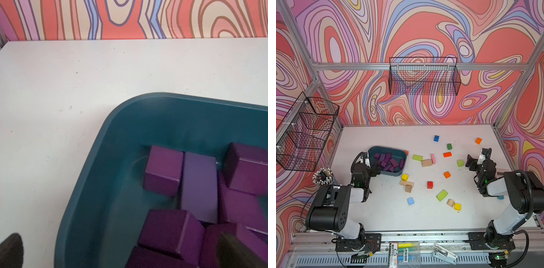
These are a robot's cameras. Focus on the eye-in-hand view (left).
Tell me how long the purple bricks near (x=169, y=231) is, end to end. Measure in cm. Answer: Roughly 4.4 centimeters.
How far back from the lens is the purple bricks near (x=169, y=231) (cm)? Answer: 14.4 centimeters.
